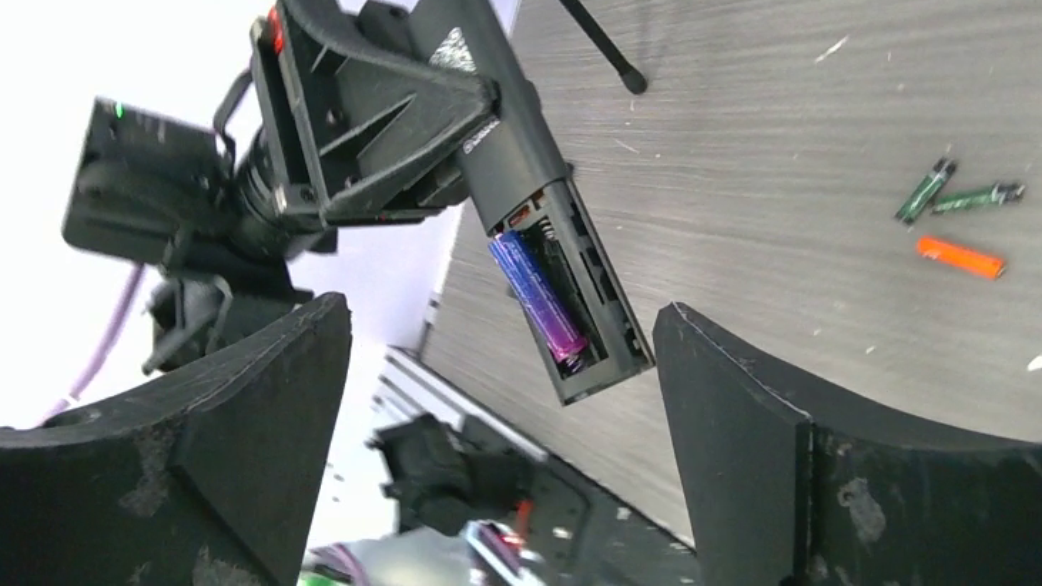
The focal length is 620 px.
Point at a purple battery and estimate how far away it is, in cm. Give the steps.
Position in the image: (538, 297)
Opposite edges: (499, 236), (576, 359)
Size in pixels = √((576 - 499)² + (359 - 236)²) = 145 px
True size ≈ 4.4 cm
Distance from the camera = focal length × true size / size in pixels = 620 × 4.4 / 145 = 18.8 cm
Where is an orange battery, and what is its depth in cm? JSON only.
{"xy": [935, 250], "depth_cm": 35.8}
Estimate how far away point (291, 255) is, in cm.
33.4
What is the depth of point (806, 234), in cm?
42.8
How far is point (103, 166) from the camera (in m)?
0.279
